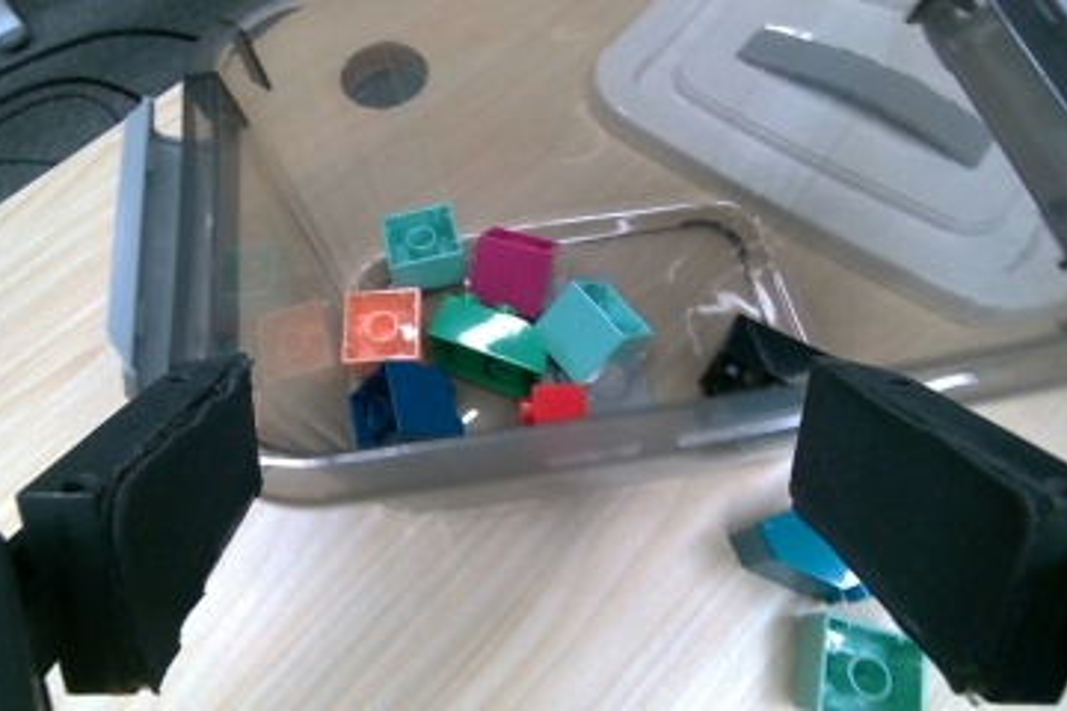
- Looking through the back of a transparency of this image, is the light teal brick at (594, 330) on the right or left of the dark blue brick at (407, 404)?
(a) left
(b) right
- a
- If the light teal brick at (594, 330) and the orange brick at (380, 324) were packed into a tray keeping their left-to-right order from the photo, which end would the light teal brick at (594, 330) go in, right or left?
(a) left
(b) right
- b
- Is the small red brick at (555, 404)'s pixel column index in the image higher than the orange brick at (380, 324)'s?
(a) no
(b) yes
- b
